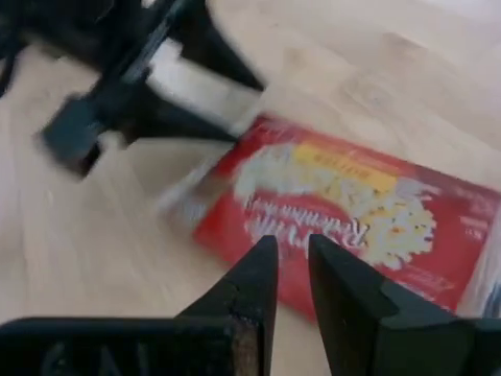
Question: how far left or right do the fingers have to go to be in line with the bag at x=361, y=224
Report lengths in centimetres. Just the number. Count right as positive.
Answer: +4.1

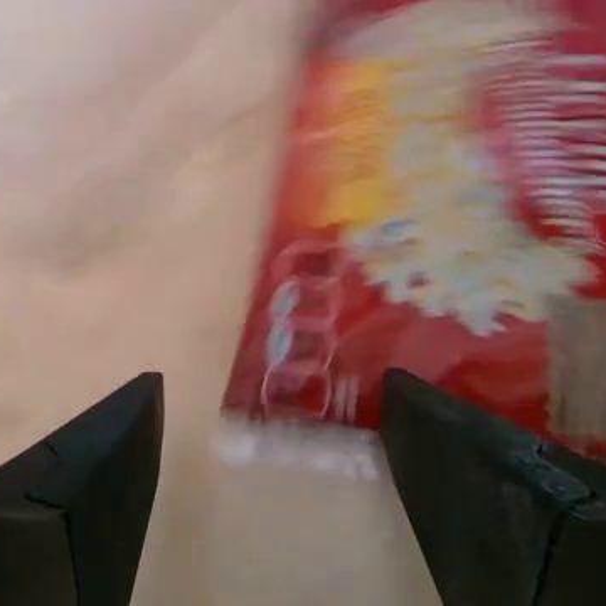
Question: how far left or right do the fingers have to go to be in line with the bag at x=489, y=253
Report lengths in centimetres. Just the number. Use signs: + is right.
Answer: +4.7

